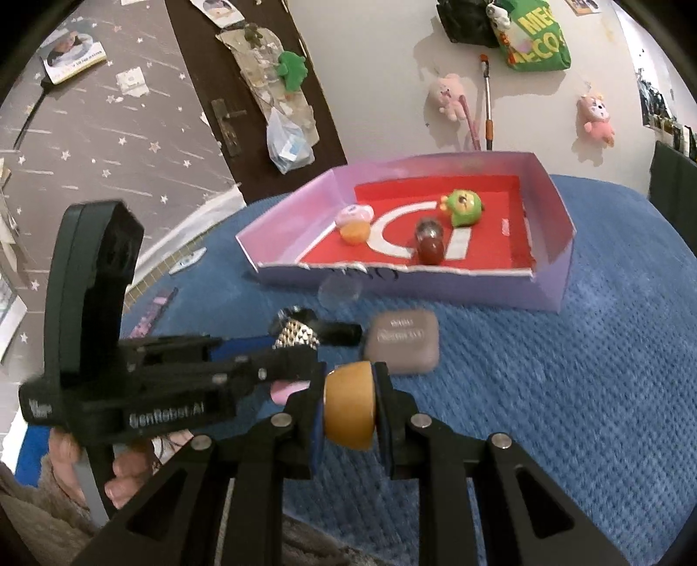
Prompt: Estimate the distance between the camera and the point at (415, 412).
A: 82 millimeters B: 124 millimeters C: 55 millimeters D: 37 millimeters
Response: A: 82 millimeters

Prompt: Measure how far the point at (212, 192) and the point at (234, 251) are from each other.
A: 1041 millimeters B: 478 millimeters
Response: B: 478 millimeters

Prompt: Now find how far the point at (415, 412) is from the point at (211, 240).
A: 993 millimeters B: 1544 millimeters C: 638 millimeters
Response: C: 638 millimeters

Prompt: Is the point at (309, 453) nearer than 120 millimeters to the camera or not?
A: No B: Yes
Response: B: Yes

